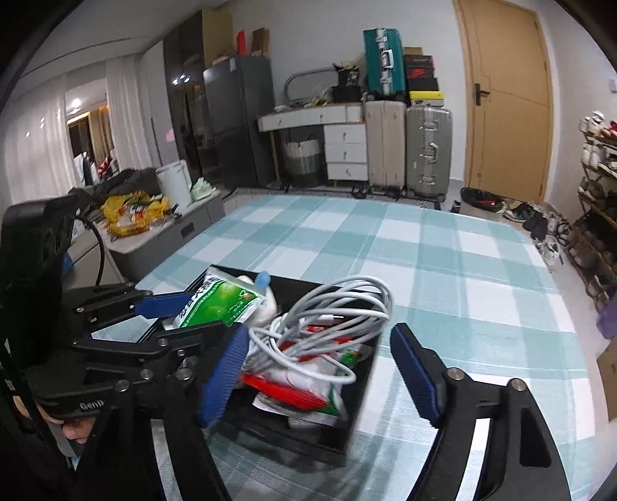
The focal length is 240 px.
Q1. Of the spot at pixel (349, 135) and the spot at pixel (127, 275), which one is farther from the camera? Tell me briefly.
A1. I think the spot at pixel (349, 135).

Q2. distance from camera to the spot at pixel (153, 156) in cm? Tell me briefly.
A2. Looks like 253.9 centimetres.

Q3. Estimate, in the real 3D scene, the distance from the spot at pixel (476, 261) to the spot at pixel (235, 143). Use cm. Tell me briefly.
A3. About 237.8 centimetres apart.

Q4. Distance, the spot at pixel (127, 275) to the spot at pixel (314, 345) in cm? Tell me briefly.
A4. About 95.7 centimetres.

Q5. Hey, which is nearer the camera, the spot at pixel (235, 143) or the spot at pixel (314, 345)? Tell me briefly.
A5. The spot at pixel (314, 345) is closest.

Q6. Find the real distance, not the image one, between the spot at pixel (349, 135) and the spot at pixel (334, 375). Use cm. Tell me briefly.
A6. Just about 187.4 centimetres.

